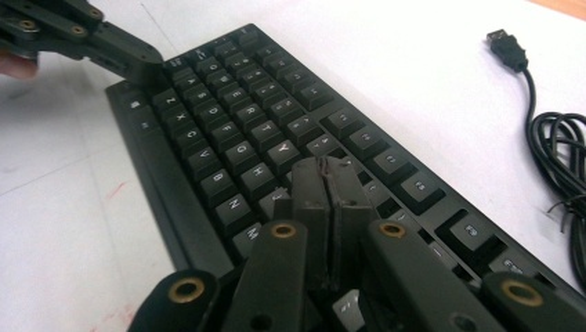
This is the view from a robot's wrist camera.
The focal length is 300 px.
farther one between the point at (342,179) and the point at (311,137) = point at (311,137)
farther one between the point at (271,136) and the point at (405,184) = point at (271,136)
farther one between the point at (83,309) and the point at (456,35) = point at (456,35)
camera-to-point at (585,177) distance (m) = 0.156
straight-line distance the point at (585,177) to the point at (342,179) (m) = 0.154
